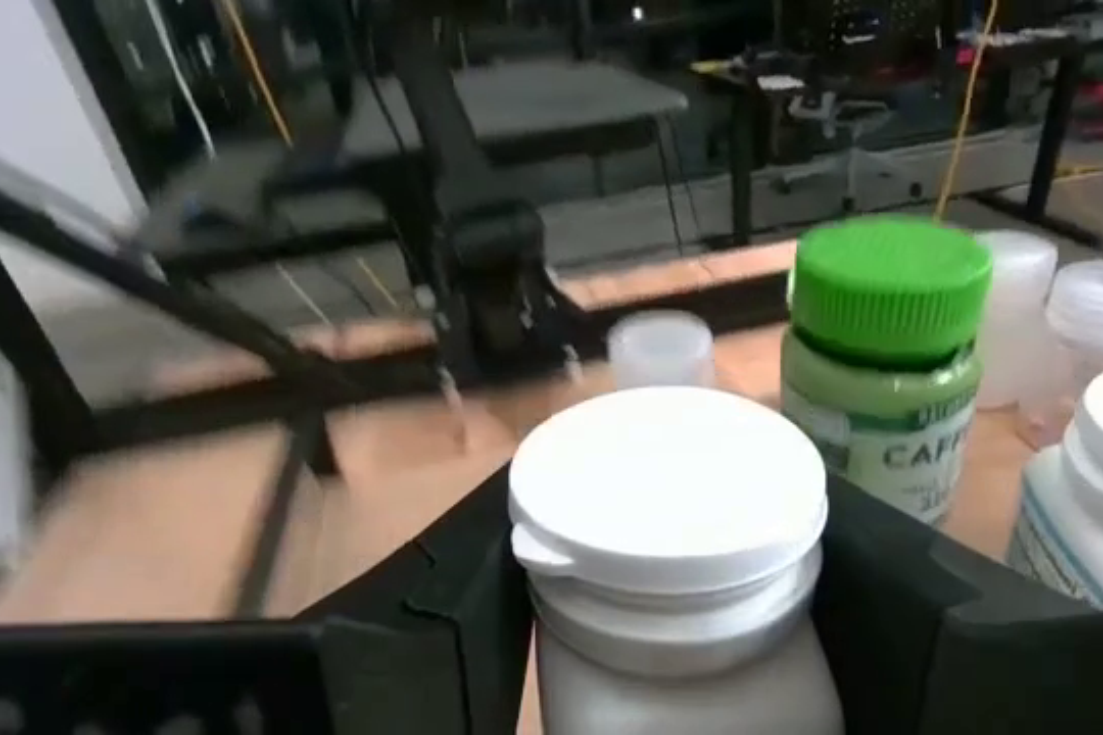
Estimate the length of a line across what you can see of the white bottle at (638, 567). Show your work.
True size ≈ 3.4 cm
Endpoints: (529, 575), (821, 555)
Apparent size = sqrt((821 - 529)^2 + (575 - 555)^2) = 293 px
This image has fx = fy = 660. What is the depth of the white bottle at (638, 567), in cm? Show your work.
Distance from the camera = focal length * true size / apparent size = 660 * 3.4 / 293 = 7.7 cm
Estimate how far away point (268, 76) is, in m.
2.88
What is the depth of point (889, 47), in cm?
201.9
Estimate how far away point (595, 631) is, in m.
0.07
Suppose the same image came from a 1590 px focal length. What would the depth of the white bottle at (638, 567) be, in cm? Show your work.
Distance from the camera = focal length * true size / apparent size = 1590 * 3.4 / 293 = 18.5 cm
